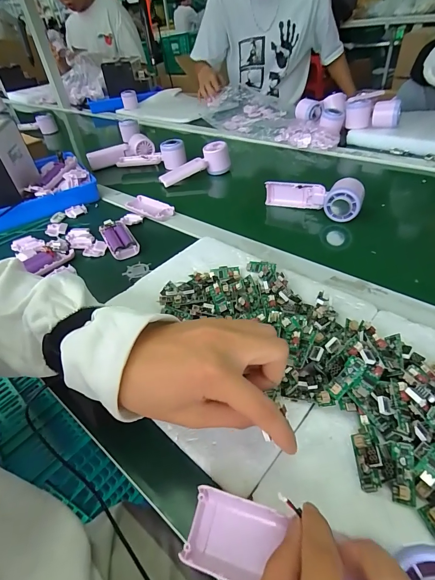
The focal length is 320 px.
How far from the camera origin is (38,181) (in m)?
0.628

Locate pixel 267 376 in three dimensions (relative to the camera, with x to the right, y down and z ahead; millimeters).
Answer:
(36, 61, 227)

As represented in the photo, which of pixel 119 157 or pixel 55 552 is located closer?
pixel 55 552

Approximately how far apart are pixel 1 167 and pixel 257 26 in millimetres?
1157

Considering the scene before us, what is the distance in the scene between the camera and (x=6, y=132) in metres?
0.576

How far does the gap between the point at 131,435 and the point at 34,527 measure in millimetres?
104

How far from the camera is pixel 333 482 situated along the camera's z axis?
24.0 cm

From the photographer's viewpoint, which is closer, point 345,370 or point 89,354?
point 89,354

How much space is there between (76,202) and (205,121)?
0.559 metres

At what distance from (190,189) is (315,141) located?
12.64 inches

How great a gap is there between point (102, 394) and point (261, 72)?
1375mm

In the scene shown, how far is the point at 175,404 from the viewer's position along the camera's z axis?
0.687ft

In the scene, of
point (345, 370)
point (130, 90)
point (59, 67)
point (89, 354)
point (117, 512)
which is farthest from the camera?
point (59, 67)

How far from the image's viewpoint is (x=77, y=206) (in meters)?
0.627

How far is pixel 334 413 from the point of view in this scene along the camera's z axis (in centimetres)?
27.7

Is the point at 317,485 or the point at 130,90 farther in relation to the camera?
the point at 130,90

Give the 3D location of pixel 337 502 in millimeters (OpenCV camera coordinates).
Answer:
(87, 154, 233)

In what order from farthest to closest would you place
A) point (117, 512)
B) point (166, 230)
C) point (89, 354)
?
point (166, 230)
point (117, 512)
point (89, 354)

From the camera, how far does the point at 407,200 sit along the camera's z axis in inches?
31.12

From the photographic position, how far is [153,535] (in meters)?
0.357

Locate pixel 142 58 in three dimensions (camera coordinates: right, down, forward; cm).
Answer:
(-39.2, -120.8, 167.4)

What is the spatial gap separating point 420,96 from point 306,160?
13.09 inches

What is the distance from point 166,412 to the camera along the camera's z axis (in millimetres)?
216
